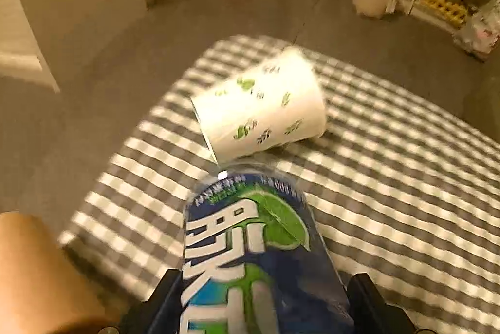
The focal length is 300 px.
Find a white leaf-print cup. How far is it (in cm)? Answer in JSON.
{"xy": [263, 108], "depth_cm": 18.8}
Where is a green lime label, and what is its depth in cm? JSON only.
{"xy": [282, 221], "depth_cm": 11.3}
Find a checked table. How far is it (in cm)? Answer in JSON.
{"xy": [424, 182], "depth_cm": 23.8}
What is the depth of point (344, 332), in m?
0.079
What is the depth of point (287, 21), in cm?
118.7
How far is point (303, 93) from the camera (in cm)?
18.8
